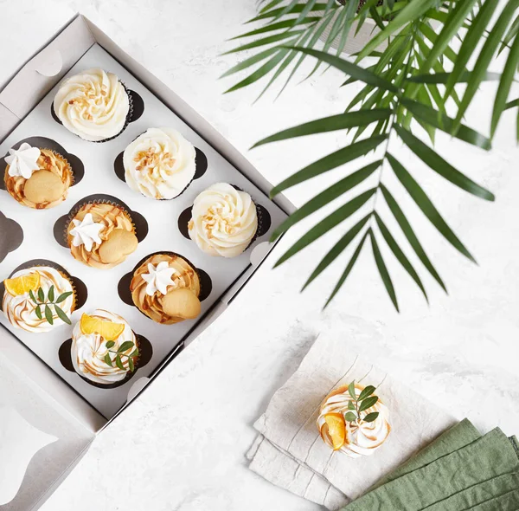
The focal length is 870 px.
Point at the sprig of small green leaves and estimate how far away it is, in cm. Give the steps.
Pixel: (48, 302)
Edge pixels: (30, 290), (71, 321)
Size in pixels = sqrt((71 - 30)^2 + (321 - 290)^2) = 51 px
Real size: about 4.7 cm
Distance = focal length * real size / size in pixels = 870 * 4.7 / 51 = 80.2 cm
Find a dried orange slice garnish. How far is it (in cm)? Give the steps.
Pixel: (100, 327)
Edge pixels: (80, 322), (122, 332)
Size in pixels = sqrt((122 - 80)^2 + (332 - 322)^2) = 43 px
Real size: about 4.0 cm
Distance = focal length * real size / size in pixels = 870 * 4.0 / 43 = 80.9 cm
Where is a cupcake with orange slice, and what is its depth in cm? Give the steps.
Pixel: (104, 348)
Edge pixels: (92, 313), (117, 383)
Size in pixels = sqrt((117 - 92)^2 + (383 - 313)^2) = 74 px
Real size: about 6.9 cm
Distance = focal length * real size / size in pixels = 870 * 6.9 / 74 = 81.1 cm
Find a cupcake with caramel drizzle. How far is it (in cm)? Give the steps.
Pixel: (354, 420)
Edge pixels: (332, 391), (375, 449)
Size in pixels = sqrt((375 - 332)^2 + (449 - 391)^2) = 72 px
Real size: about 6.9 cm
Distance = focal length * real size / size in pixels = 870 * 6.9 / 72 = 83.4 cm
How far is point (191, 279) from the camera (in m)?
0.838
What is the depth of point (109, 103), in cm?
82.7
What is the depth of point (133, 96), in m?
0.860
